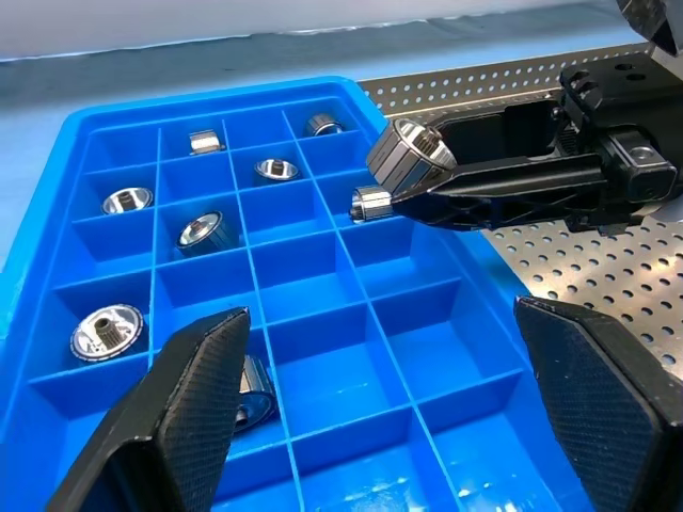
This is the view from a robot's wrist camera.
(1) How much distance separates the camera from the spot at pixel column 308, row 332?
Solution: 205 mm
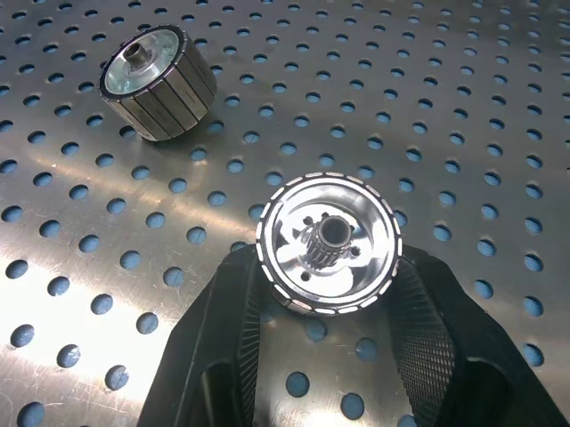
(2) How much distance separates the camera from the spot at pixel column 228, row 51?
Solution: 169 mm
